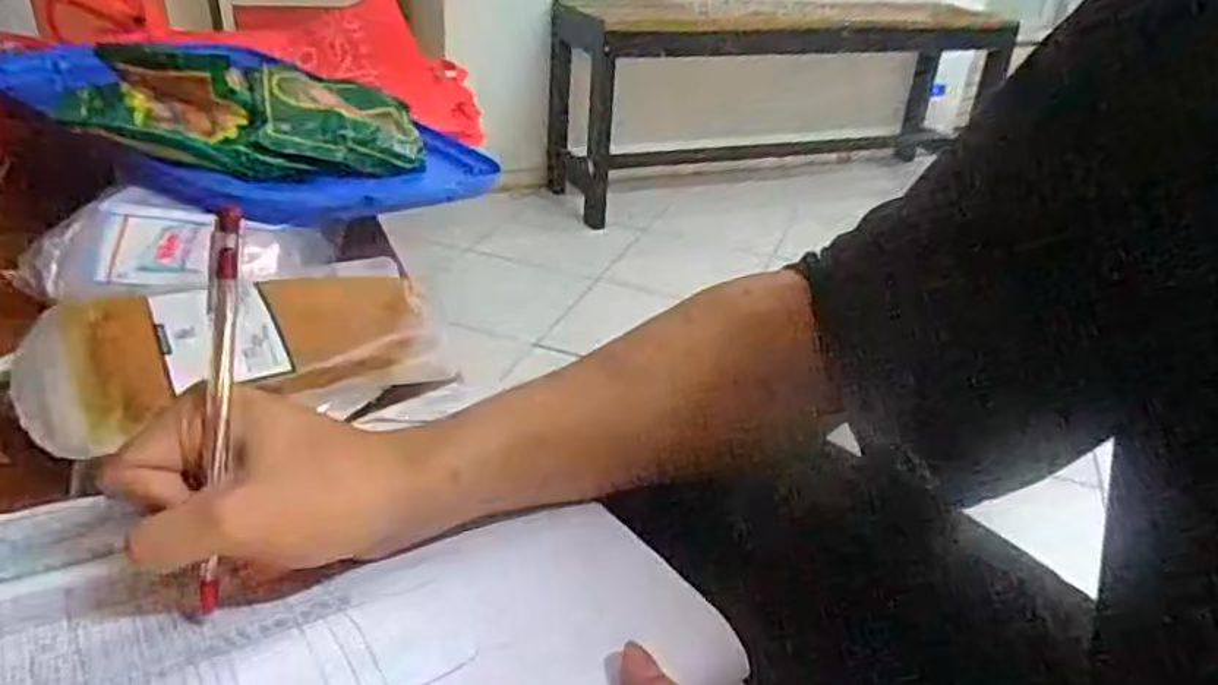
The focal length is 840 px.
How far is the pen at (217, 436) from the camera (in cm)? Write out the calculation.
Edges: (228, 209), (207, 614)
Real size across the view ~ 15.6 cm
Size in the image = sqrt((228 - 207)**2 + (614 - 209)**2) = 406 px
Depth = focal length * real size / size in the image = 840 * 15.6 / 406 = 32.3 cm
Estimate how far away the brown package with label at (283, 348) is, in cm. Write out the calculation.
Edges: (11, 395), (420, 301)
Real size across the view ~ 23.4 cm
Size in the image = sqrt((420 - 11)**2 + (395 - 301)**2) = 420 px
Depth = focal length * real size / size in the image = 840 * 23.4 / 420 = 46.8 cm
